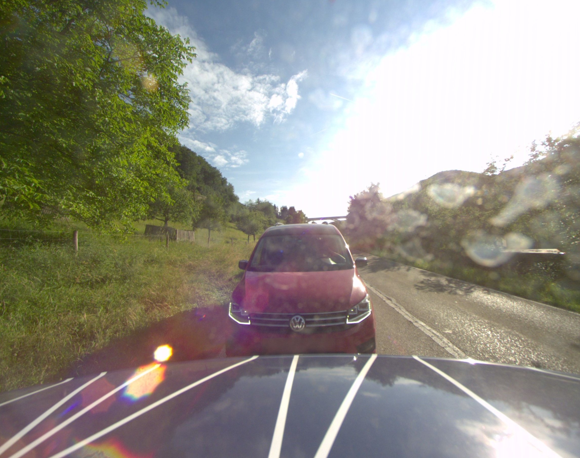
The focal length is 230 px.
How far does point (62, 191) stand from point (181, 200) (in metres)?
10.2

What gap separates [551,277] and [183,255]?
1242cm

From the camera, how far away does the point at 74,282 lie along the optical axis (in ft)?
17.1

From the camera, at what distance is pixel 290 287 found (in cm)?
285

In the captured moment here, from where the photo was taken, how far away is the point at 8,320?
11.9 feet

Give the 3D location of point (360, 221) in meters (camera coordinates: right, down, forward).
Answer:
(8.62, -0.81, 27.86)

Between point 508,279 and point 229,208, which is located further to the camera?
point 229,208

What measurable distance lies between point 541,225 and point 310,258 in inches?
361

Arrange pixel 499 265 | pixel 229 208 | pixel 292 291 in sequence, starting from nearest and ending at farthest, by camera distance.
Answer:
pixel 292 291, pixel 499 265, pixel 229 208

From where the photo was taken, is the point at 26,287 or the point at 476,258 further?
the point at 476,258

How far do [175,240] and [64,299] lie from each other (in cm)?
1150

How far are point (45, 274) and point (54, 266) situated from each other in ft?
1.67

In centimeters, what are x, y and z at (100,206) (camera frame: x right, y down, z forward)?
(-574, -65, 725)

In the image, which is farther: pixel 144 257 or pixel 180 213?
pixel 180 213

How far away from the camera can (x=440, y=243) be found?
1517 centimetres

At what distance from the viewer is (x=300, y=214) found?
6744 centimetres

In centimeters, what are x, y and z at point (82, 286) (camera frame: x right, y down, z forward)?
(-460, 130, 524)

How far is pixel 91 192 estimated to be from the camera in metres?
8.18

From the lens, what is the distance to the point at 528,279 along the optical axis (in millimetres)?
6643

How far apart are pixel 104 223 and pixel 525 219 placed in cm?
1501

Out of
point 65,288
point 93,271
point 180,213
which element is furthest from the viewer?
point 180,213

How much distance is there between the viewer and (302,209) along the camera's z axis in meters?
67.9

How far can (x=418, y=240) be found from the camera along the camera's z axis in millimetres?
14884
